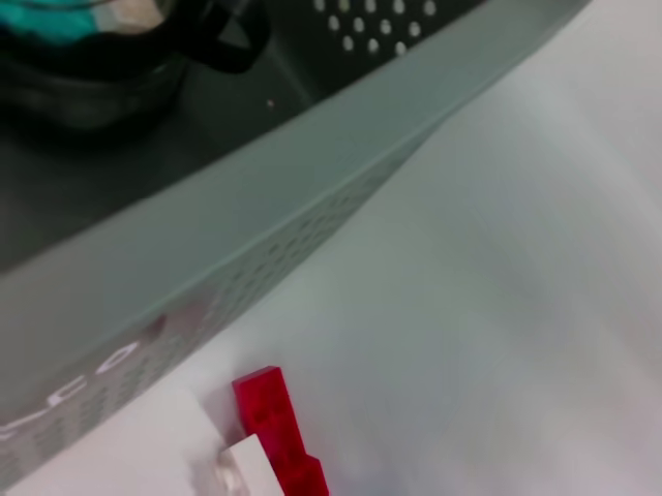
**Question:** Check: the point at (390, 406) nearer than 0.5 metres to camera? True or false?
**Answer:** true

**Question:** Judging by depth only, is the point at (200, 403) nearer to the viewer than the point at (164, 25)? True or false?
**Answer:** false

**Question:** Estimate depth: the point at (171, 151).
**Answer:** ~0.241 metres

